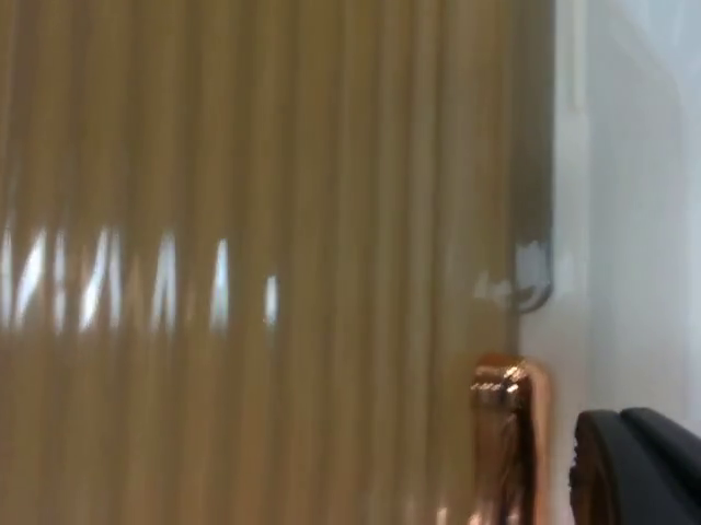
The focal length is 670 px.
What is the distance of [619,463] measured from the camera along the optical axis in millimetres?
115

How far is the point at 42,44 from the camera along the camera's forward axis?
5.73 inches

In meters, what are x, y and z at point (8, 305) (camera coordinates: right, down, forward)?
(-0.070, 0.006, 0.138)

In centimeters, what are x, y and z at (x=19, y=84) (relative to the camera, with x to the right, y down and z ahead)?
(-7.1, -4.0, 14.3)

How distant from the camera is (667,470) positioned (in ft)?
0.349

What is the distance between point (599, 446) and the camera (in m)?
0.123

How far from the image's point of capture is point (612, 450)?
4.62 inches

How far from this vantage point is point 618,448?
0.392 feet

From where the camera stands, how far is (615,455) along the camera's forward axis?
0.377ft

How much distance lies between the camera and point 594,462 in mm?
123

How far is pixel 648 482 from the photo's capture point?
0.342 ft
